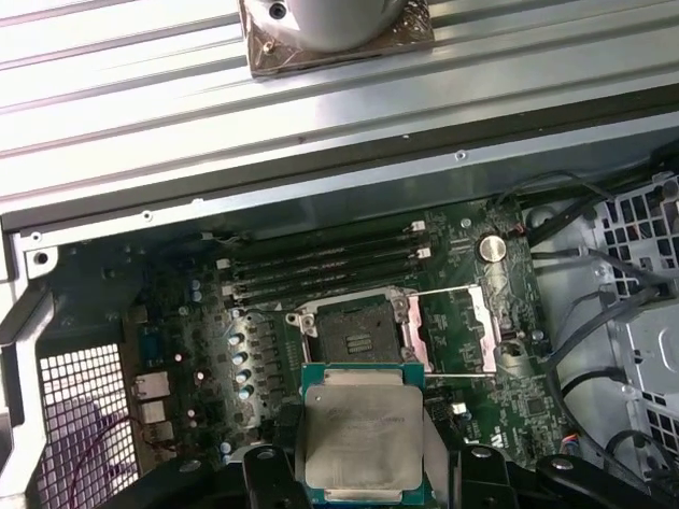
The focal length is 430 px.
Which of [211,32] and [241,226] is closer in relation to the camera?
[241,226]

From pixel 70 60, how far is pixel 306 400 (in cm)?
38.6

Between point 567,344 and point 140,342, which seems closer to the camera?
point 567,344

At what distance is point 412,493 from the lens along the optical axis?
15.3cm

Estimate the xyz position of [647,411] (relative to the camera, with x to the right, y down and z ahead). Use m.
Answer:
(0.234, 0.120, 0.321)

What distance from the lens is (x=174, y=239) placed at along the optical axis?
0.276 meters

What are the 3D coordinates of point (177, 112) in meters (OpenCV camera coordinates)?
(-0.141, -0.123, 0.368)

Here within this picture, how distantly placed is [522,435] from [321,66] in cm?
33.8

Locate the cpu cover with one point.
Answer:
(449, 328)

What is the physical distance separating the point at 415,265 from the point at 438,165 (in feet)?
0.489

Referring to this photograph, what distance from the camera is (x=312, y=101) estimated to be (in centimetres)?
36.6

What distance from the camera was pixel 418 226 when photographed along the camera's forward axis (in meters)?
0.314

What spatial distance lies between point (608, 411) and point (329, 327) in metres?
0.229

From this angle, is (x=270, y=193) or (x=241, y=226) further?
(x=241, y=226)

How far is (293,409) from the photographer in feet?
0.499

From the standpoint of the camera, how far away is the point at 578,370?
0.333 meters

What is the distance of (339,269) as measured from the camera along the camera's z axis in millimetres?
328

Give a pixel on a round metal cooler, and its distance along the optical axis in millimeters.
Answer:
(329, 16), 323 millimeters

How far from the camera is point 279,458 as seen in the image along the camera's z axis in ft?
0.343
